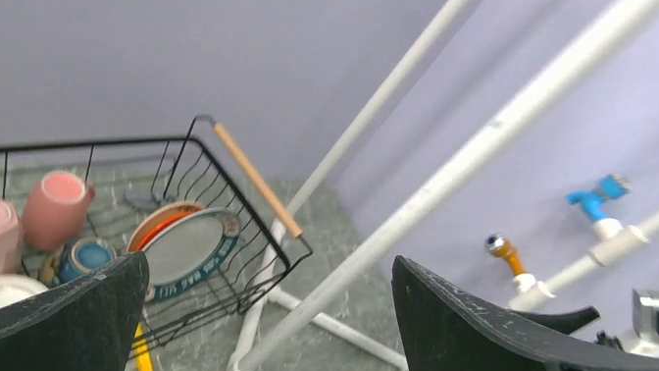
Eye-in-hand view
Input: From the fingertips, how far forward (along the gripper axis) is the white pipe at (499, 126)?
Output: 0.190 metres
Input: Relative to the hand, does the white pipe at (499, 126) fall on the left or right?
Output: right
